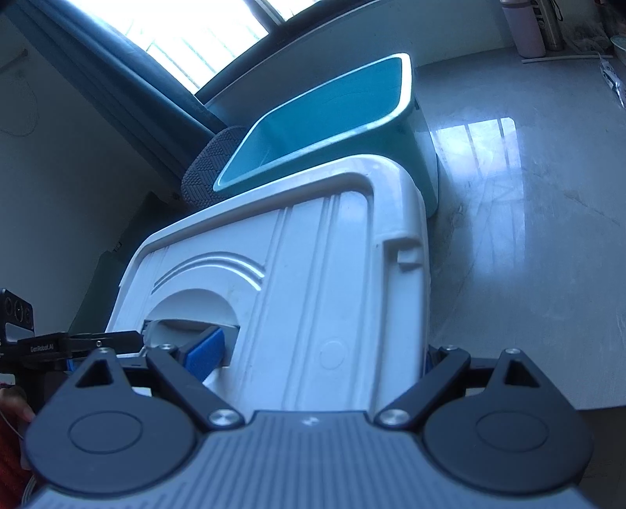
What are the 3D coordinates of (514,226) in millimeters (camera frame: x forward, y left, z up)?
(280, -234, 41)

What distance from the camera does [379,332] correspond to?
98 mm

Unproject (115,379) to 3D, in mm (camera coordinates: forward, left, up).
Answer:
(60, 53, -31)

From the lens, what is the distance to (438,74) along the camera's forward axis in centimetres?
57.1

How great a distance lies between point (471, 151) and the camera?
381 millimetres

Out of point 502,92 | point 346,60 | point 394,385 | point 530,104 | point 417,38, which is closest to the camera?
point 394,385

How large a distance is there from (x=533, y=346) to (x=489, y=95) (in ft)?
1.569

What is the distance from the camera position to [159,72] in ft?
2.706

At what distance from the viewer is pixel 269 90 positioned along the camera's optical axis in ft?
2.925

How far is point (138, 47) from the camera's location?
73.6 centimetres

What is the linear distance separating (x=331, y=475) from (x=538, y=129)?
1.666 feet

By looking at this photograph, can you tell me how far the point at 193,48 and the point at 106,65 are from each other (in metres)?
0.379

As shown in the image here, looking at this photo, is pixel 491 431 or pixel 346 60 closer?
pixel 491 431

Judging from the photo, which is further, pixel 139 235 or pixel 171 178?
pixel 139 235

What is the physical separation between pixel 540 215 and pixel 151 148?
1.276m

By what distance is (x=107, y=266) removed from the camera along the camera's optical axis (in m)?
1.134

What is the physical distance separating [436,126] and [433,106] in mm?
84

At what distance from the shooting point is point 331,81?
0.402 meters

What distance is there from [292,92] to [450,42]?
1.793ft

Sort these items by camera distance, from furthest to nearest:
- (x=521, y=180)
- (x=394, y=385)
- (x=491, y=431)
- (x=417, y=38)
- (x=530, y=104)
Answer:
(x=417, y=38)
(x=530, y=104)
(x=521, y=180)
(x=394, y=385)
(x=491, y=431)

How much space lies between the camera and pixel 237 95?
0.940 meters

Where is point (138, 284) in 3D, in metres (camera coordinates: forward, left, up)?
(0.234, 0.162, -0.020)
